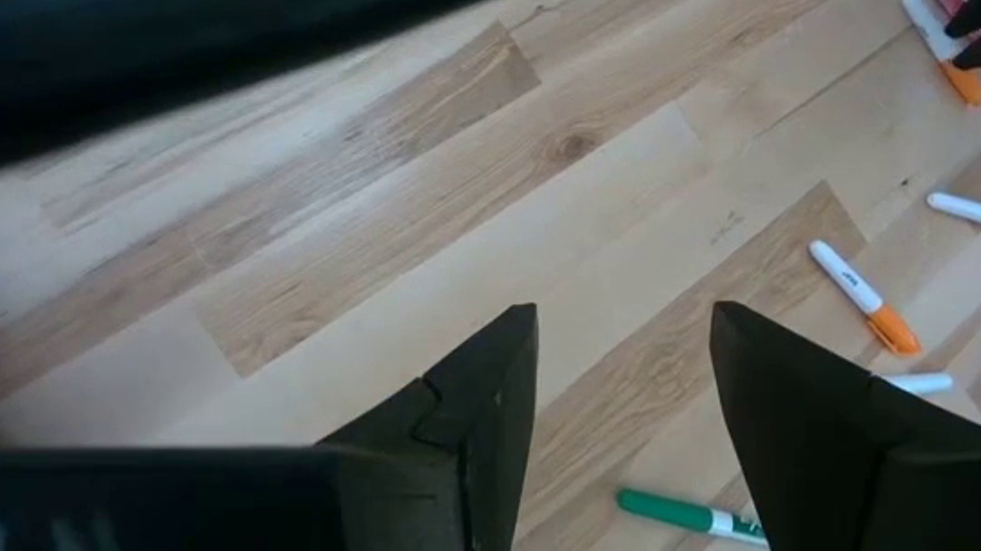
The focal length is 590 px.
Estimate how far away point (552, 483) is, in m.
0.271
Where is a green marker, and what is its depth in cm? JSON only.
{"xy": [708, 521], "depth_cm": 28.0}
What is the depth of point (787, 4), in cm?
35.6
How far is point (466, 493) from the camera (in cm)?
6.0
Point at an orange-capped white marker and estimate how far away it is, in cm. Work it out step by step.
Position in the image: (885, 321)
Opposite edges: (819, 242), (913, 354)
Size in pixels = sqrt((913 - 819)^2 + (354 - 242)^2) = 146 px
True size ≈ 8.4 cm
Distance from the camera = focal length * true size / size in pixels = 590 * 8.4 / 146 = 33.9 cm
